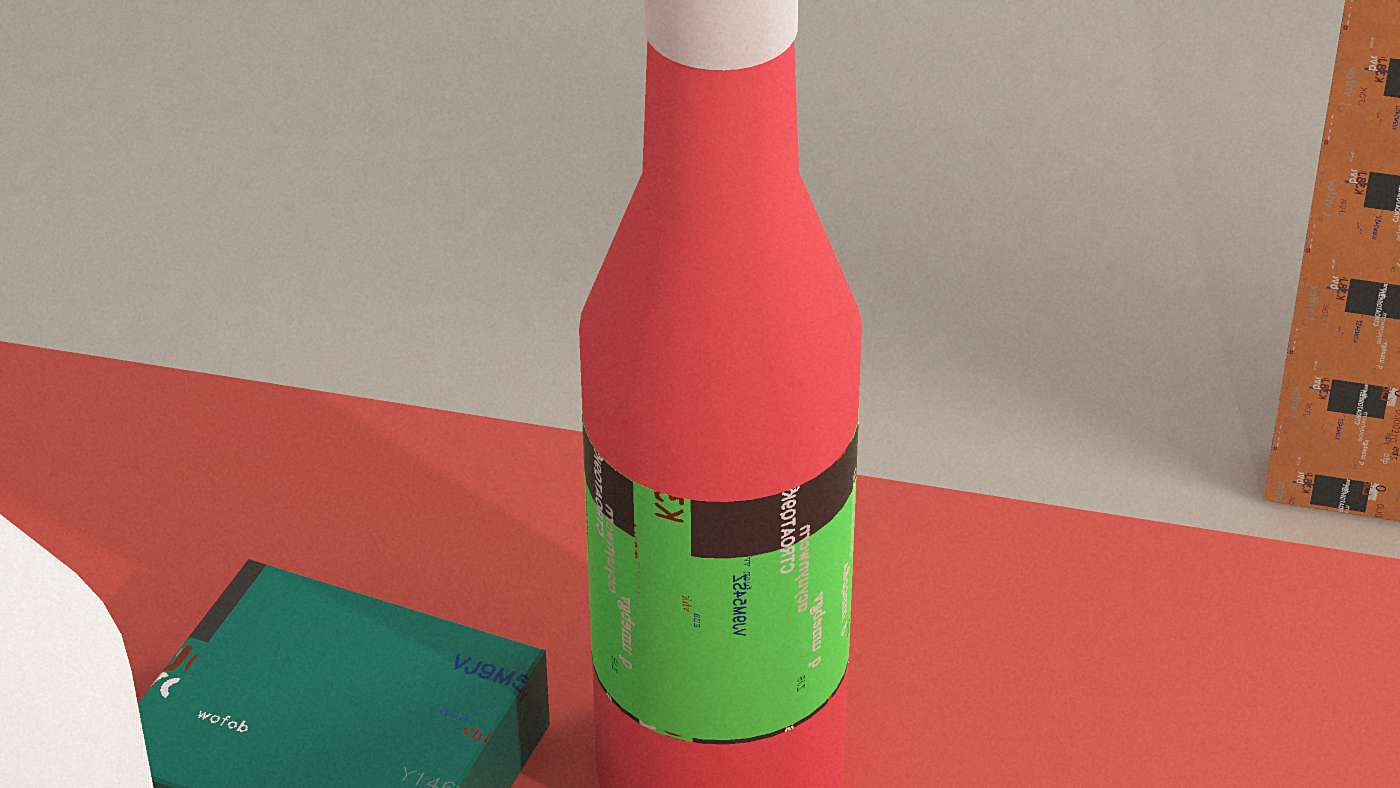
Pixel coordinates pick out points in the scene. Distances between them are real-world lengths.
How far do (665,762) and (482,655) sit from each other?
57 millimetres

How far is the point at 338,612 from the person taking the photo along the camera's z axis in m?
0.72

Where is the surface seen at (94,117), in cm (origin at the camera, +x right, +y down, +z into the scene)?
(-49.1, -22.4, 240.2)

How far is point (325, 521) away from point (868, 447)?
52.47 inches

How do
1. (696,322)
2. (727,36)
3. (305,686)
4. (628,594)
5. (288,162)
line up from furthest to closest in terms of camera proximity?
(288,162), (305,686), (628,594), (696,322), (727,36)

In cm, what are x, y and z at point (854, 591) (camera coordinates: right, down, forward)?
(4.0, 5.1, 76.3)

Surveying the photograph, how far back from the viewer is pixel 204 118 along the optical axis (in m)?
2.40

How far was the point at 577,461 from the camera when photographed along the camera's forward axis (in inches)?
31.52

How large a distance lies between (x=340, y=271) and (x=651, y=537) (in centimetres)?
164.4

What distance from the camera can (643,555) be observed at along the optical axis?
638 millimetres

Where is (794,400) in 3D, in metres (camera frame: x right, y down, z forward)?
(0.019, 0.001, 0.608)

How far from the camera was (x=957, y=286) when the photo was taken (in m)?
2.23

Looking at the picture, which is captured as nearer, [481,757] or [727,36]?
[727,36]

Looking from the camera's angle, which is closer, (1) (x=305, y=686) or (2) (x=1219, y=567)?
(1) (x=305, y=686)

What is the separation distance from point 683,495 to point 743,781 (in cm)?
9.0

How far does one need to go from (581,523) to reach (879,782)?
117 mm

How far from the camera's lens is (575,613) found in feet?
2.48

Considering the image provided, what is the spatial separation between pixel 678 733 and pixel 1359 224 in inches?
51.10

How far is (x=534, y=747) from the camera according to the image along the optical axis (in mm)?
721

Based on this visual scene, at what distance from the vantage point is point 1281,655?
0.74 metres

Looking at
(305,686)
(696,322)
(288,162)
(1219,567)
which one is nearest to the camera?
(696,322)

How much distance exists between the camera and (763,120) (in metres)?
0.58
